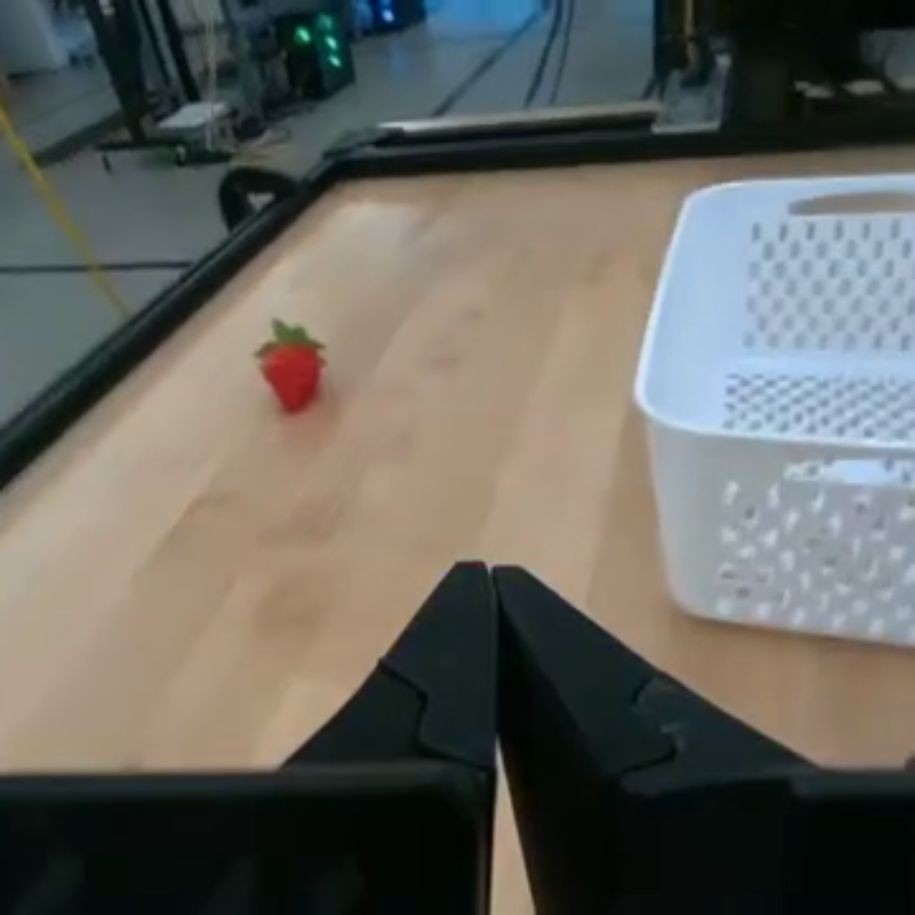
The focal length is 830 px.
Does the extended centerline of the gripper come within 50 millimeters of the red strawberry? Yes or no?
no

remaining gripper advance to the red strawberry?
314 millimeters more.

